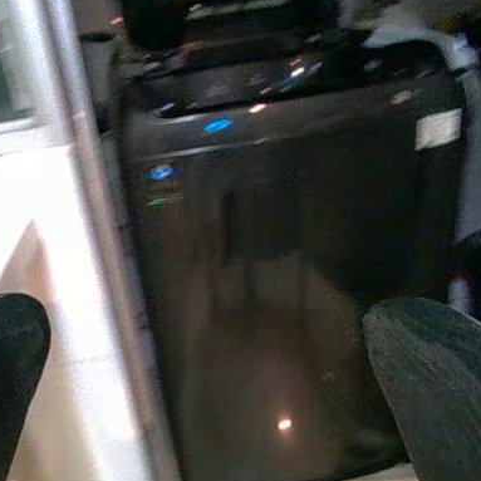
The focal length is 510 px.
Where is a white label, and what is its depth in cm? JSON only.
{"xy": [437, 129], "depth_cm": 72.5}
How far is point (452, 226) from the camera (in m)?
0.79
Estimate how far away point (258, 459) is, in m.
0.98
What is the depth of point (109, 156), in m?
0.72
